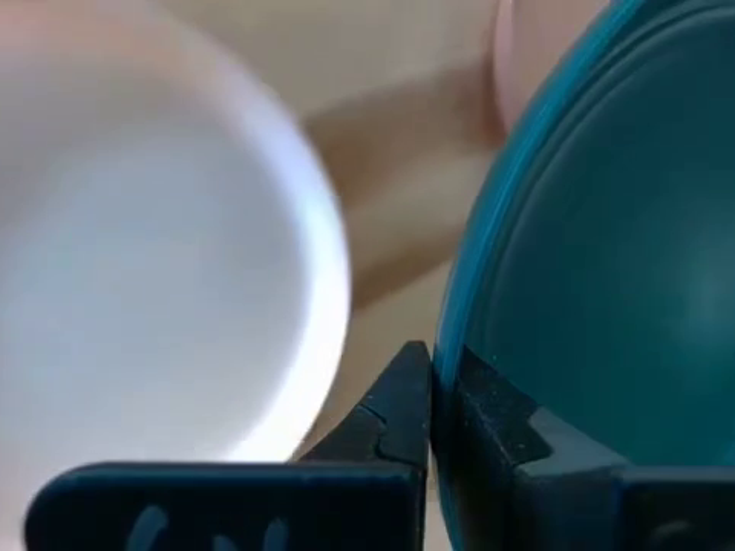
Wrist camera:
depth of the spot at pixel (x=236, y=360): 20.3 centimetres
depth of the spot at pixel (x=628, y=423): 14.0 centimetres
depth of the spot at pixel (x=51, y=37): 17.4 centimetres
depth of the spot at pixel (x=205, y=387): 19.8 centimetres
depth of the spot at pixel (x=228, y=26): 20.0 centimetres
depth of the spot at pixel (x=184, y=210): 19.4 centimetres
